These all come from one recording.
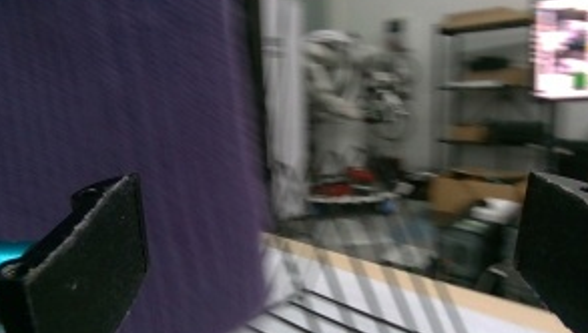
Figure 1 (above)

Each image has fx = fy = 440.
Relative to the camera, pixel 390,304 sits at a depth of 0.47 meters.
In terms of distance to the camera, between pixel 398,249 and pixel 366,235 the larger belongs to pixel 366,235.
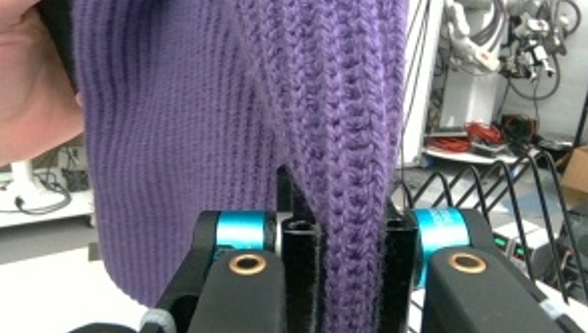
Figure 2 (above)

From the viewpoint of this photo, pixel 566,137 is 3.00 meters away.
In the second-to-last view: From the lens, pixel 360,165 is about 3.26 meters away.
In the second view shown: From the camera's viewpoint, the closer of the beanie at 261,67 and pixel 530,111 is the beanie at 261,67.
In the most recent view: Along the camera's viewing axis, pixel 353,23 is 0.08 meters out.
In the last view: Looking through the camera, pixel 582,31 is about 2.88 meters away.
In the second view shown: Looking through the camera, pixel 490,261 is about 0.07 meters away.
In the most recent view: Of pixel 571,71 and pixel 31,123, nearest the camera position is pixel 31,123.
